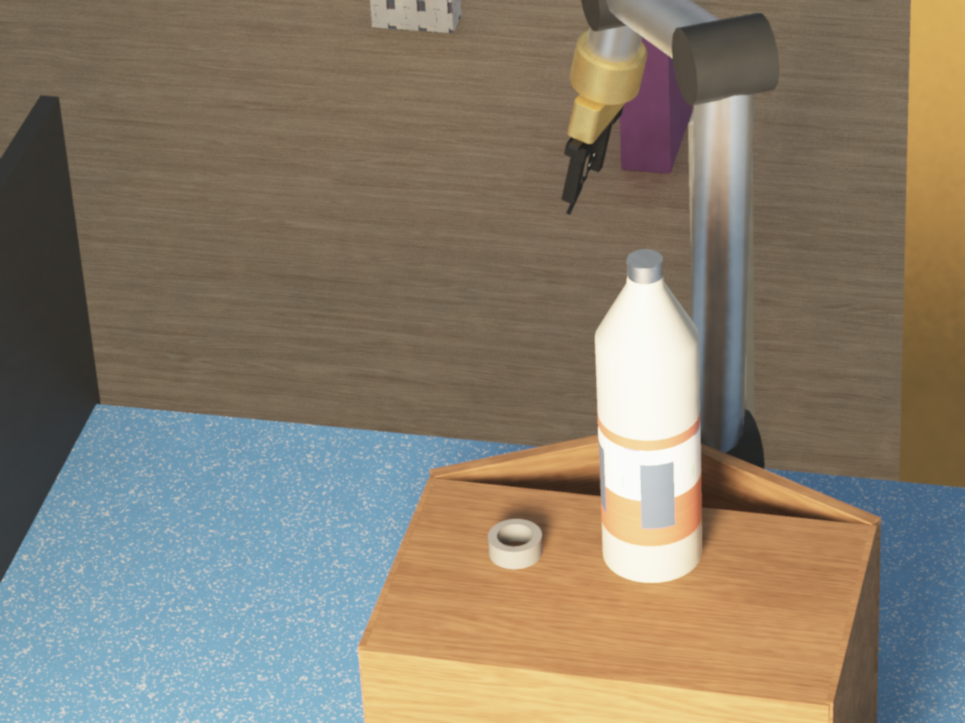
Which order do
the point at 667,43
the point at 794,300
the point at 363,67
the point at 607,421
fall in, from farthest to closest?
the point at 363,67 → the point at 794,300 → the point at 667,43 → the point at 607,421

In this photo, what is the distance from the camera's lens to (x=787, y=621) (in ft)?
9.980

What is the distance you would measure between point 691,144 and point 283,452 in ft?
4.481

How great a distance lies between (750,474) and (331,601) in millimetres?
525

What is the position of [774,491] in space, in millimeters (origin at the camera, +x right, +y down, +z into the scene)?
(265, 118, 3207)

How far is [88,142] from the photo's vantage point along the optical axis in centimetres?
608.7

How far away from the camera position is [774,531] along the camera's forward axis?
10.321ft

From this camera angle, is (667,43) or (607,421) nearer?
(607,421)

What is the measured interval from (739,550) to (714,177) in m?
0.337

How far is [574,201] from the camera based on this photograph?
12.102 feet

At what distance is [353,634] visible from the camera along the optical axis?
3.490 metres

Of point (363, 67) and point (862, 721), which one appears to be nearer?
point (862, 721)

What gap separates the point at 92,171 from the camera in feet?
19.713

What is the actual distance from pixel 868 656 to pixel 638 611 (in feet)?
0.831

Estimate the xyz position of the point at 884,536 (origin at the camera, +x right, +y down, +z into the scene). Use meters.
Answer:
(0.407, 0.177, 3.577)

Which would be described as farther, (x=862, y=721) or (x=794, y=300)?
(x=794, y=300)

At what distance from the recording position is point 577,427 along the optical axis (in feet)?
17.505

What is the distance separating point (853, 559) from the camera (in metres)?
3.107

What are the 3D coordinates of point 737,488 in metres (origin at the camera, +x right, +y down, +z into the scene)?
(0.234, 0.116, 3.237)

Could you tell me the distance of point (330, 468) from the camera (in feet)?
12.194

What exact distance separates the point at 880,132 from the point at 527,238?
26.28 inches

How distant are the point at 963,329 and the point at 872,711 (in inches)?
50.85

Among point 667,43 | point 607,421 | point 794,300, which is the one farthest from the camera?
point 794,300
